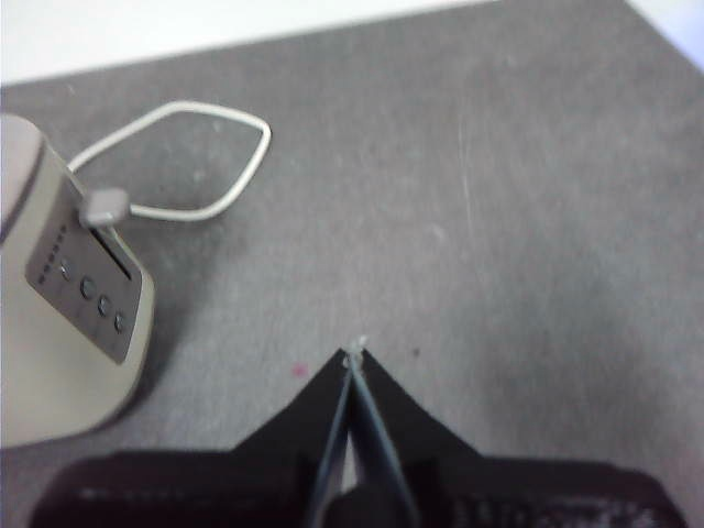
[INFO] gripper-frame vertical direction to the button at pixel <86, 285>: down
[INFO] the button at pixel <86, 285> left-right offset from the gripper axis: 168 millimeters left
